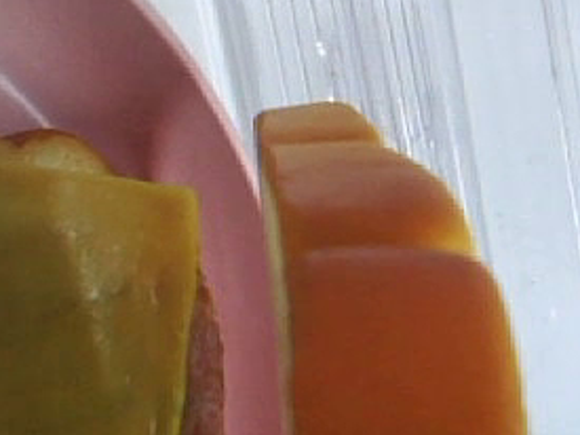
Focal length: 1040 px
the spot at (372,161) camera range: 121 millimetres
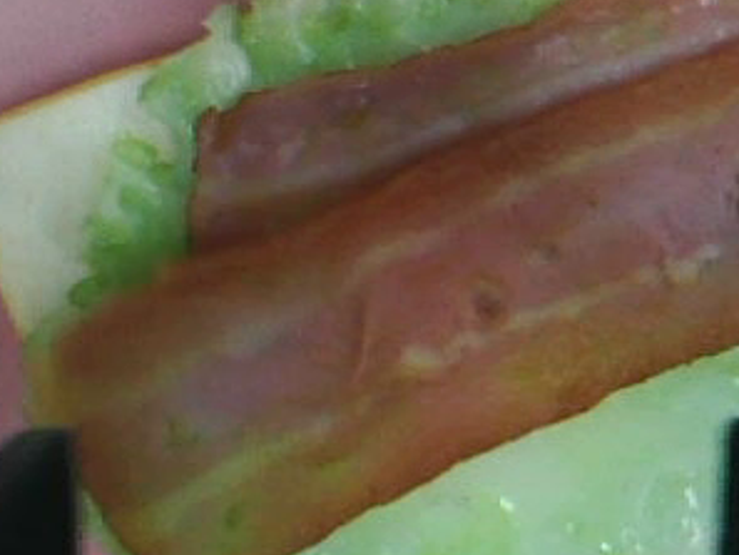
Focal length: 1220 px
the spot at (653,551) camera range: 186 millimetres
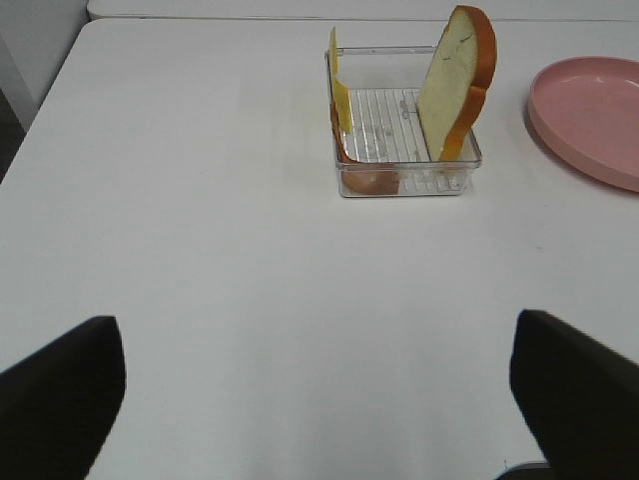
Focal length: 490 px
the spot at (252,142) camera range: 525 millimetres
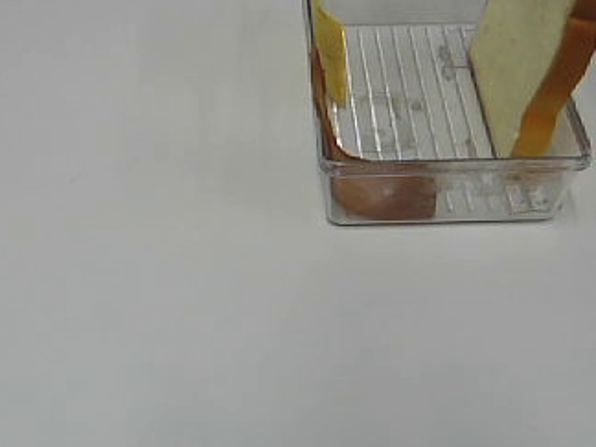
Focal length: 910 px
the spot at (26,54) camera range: 566 millimetres
